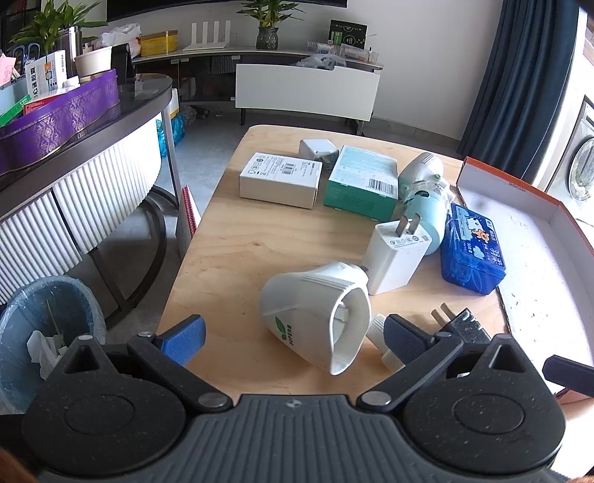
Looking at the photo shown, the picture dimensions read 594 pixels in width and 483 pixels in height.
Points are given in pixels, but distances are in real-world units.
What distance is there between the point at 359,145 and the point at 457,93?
149.4 centimetres

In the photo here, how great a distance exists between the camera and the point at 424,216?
22.0 centimetres

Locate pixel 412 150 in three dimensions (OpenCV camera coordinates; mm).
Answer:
(202, -182, 427)

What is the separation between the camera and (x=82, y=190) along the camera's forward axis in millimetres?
337

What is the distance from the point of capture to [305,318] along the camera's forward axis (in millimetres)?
132

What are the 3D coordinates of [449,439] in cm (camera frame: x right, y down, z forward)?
(3.2, 3.8, 4.1)

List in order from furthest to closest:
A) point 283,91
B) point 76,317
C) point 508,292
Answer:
point 283,91, point 76,317, point 508,292

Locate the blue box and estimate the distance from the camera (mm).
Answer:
[473,253], 207 mm

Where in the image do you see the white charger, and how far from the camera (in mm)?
(395,256), 179 mm

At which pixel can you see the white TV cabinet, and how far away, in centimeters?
(306, 91), 102.0 centimeters

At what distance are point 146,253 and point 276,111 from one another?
47.00 inches

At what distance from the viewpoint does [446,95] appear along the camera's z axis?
51.61 inches

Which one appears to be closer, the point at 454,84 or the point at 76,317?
the point at 76,317

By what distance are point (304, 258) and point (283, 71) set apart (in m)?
1.046

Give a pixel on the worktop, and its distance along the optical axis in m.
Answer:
[230, 253], 0.224 m

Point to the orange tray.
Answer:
[535, 238]

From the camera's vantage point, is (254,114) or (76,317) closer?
(76,317)

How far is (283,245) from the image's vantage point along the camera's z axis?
23.7 cm

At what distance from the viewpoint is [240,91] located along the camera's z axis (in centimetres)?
102.0

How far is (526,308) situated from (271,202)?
28.9 centimetres

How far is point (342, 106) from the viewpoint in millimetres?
1061

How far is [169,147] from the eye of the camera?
657 mm
